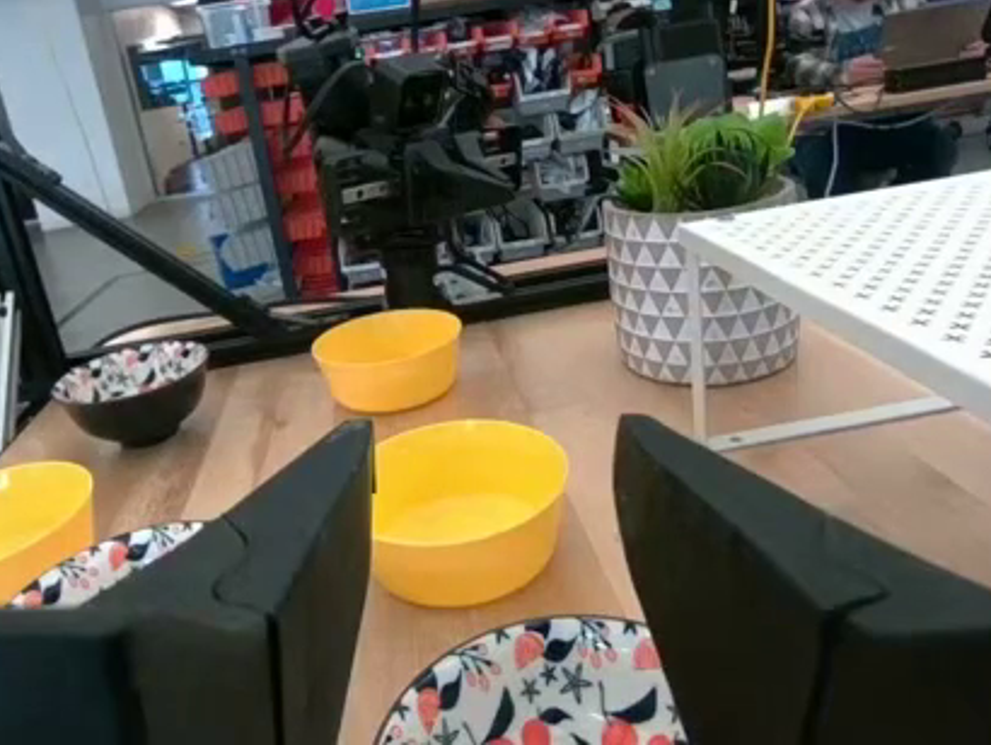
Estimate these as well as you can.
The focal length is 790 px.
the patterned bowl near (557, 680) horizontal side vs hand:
right
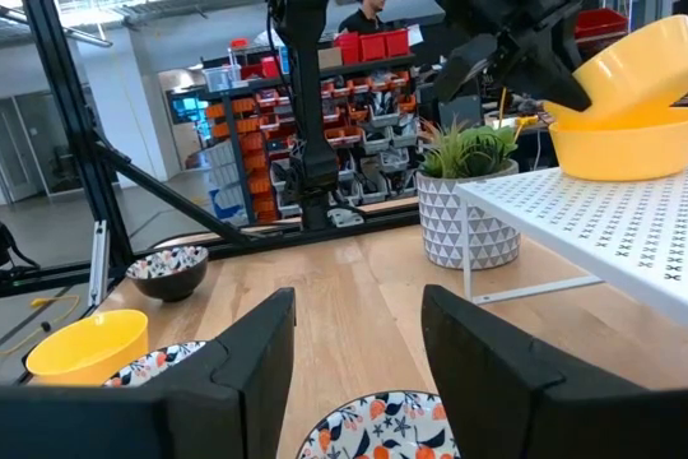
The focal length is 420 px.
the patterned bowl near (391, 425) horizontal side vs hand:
right
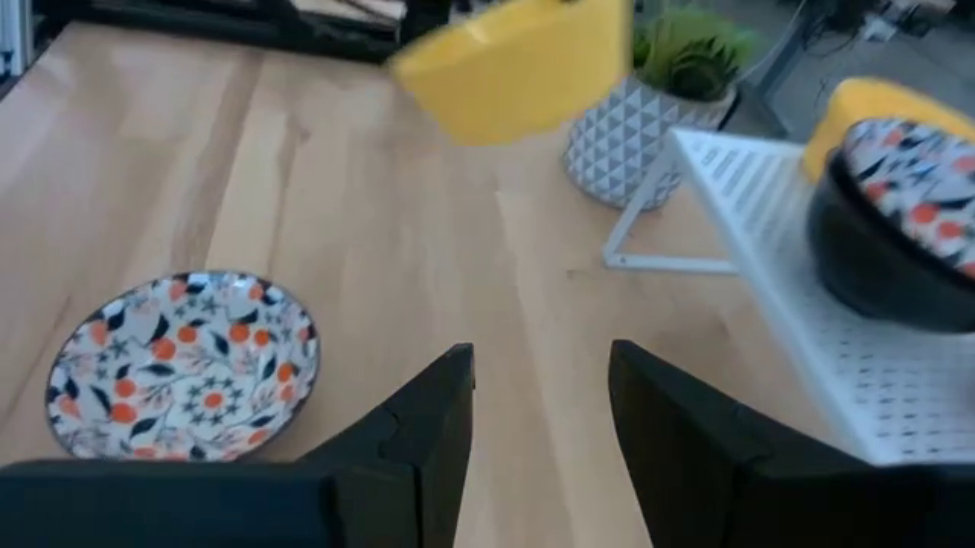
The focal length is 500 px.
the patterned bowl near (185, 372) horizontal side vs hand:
left
